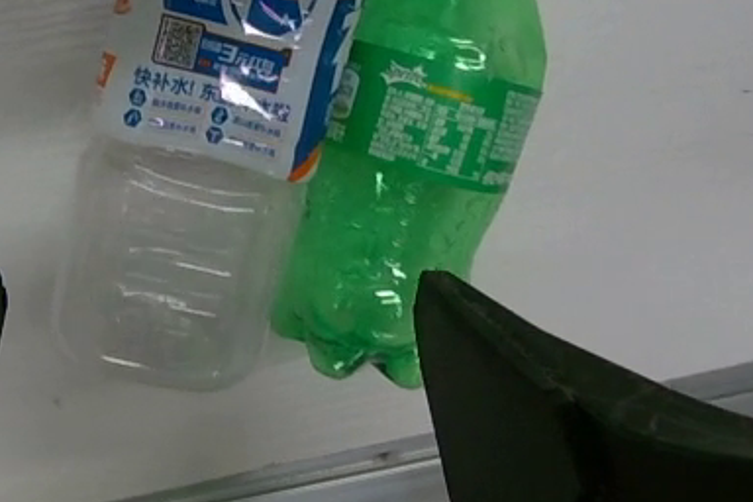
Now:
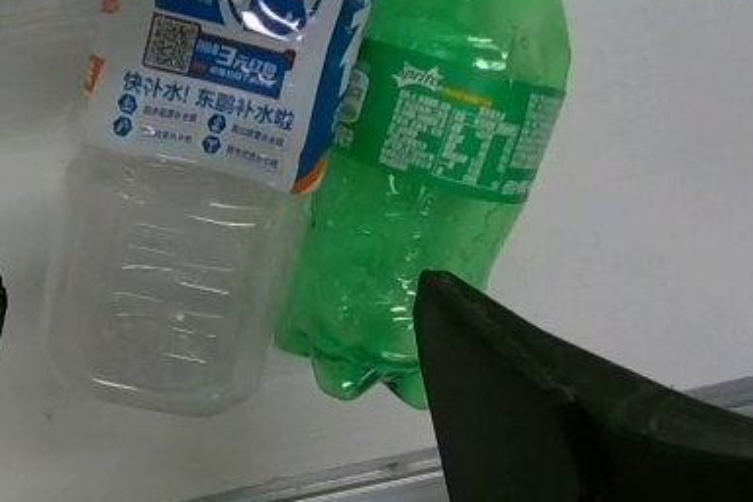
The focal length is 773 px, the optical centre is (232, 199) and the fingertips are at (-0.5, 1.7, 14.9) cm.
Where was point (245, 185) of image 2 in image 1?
[245, 173]
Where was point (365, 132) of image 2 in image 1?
[356, 127]
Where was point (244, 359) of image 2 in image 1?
[243, 338]
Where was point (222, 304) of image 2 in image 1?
[223, 285]
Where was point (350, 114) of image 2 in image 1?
[341, 110]
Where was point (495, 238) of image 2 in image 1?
[476, 225]
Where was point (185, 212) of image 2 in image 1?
[190, 198]
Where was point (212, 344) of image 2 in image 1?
[213, 322]
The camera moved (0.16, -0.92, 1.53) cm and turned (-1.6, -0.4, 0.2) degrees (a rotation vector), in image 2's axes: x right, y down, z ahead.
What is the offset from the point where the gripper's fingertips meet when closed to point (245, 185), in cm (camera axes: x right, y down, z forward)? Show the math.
Match in image 1: (245, 173)
Lens distortion: small
Corrected for the turn = (245, 173) rotated by (1.6, 0.4, -0.2) degrees = (250, 151)
Parallax in y = 151 - 185 = -34 px
Pixels from centre = 151 - 199 = -48 px
Depth = (focal length * move down - pixels from centre * move ahead) / parallax = (773 * (-0.92) - (-48) * 1.53) / (-34) = (-711.16 - (-73.44)) / (-34) = -637.72 / (-34) = 18.8 cm
Right of the camera = (x - centre x) * depth / focal length = (245 - 232) * 18.8 / 773 = 0.3 cm
Down from the camera = (y - centre y) * depth / focal length = (185 - 199) * 18.8 / 773 = -0.3 cm
Offset = (right, down, depth) - fingertips = (0.3, -0.3, 18.8) - (-0.5, 1.7, 14.9) = (0.8, -2.0, 3.9) cm
Between the fingers? no
